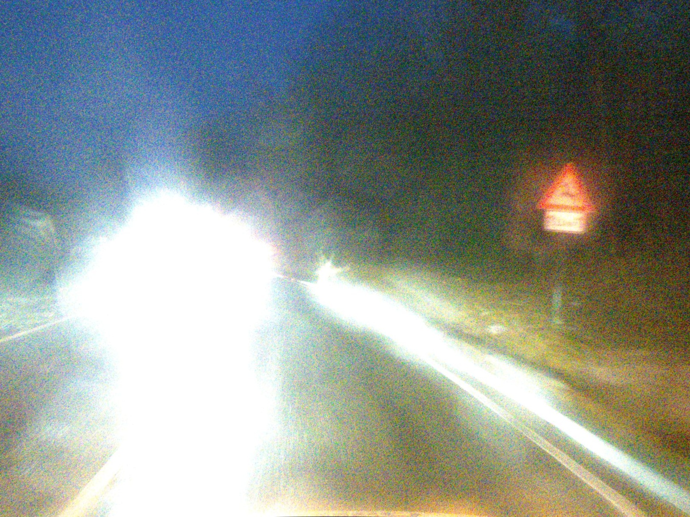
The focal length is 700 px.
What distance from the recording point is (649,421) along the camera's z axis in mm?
7515

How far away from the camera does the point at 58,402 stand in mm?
7518

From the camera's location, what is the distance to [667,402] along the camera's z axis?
782 centimetres

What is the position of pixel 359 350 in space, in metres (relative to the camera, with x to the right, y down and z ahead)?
(0.25, 1.48, 11.78)

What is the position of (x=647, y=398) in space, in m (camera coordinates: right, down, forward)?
(3.47, 1.53, 8.07)

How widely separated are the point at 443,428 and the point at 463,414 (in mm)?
645

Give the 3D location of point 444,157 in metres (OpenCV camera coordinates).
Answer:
(4.44, -4.32, 31.23)

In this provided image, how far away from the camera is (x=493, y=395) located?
812cm

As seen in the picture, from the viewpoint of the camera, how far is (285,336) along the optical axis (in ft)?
44.7

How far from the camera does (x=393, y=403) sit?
7865mm

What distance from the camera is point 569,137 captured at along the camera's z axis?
751 inches

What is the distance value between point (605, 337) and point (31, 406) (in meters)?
9.61

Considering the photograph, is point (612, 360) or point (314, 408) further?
point (612, 360)

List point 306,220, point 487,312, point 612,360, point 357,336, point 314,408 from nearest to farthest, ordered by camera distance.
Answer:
point 314,408 → point 612,360 → point 357,336 → point 487,312 → point 306,220

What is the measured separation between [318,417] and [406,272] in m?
20.1

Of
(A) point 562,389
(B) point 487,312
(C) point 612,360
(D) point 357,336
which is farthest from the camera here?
(B) point 487,312

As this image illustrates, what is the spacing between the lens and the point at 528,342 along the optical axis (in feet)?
37.4

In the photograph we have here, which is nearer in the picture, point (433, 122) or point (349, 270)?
point (433, 122)

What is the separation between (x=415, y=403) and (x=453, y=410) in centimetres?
44

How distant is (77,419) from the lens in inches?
260

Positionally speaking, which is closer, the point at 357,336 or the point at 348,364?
the point at 348,364

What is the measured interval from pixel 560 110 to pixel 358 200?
2486 centimetres

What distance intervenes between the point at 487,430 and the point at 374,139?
68.8 feet
